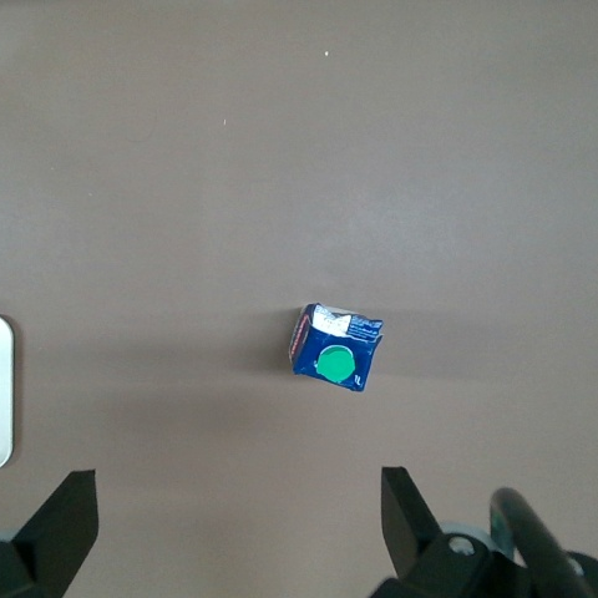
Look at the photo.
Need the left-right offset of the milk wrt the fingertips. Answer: 2.9 in right, approximately.
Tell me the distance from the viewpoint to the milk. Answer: Roughly 17.0 in from the viewpoint.
